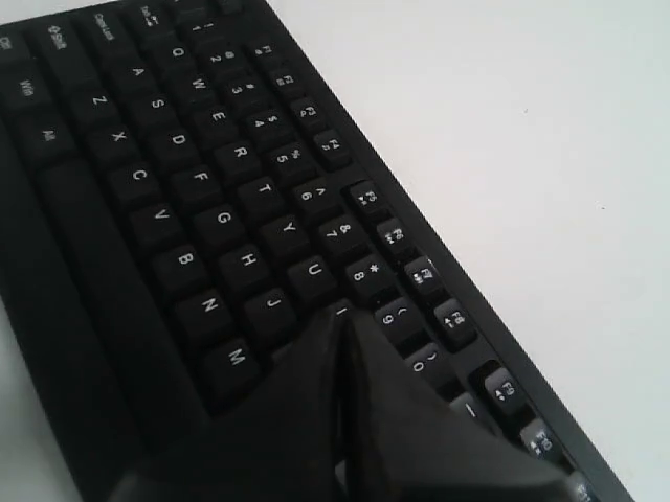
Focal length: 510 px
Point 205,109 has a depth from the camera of 21.1 cm.
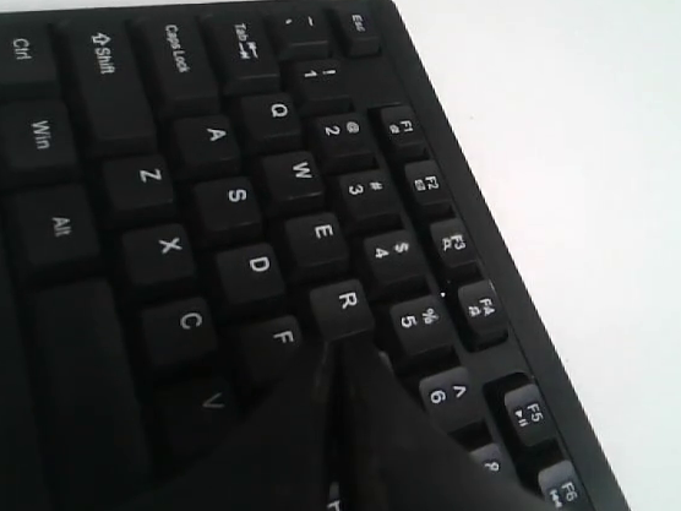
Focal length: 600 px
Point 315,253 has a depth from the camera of 15.2 cm.
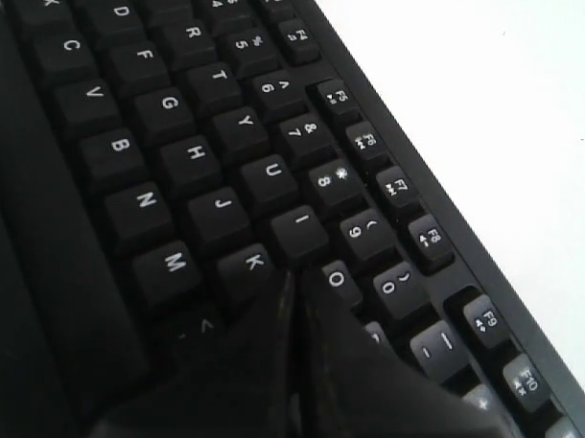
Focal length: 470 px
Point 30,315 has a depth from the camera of 11.3 cm.
